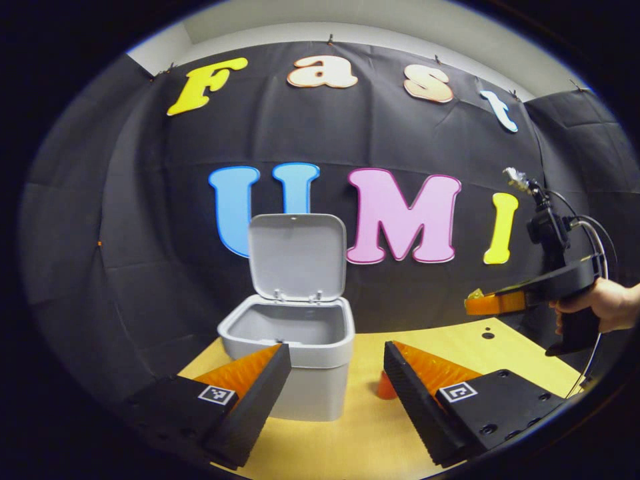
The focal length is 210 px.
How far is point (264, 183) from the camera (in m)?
0.569
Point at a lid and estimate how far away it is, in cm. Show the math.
Position in the image: (297, 241)
Edge pixels: (249, 257), (345, 257)
Span in pixels = 345 - 249 = 96 px
Actual span: about 20.3 cm
Distance = focal length * actual span / span in pixels = 210 * 20.3 / 96 = 44.4 cm
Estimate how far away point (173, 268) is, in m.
0.624
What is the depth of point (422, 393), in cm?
6.9
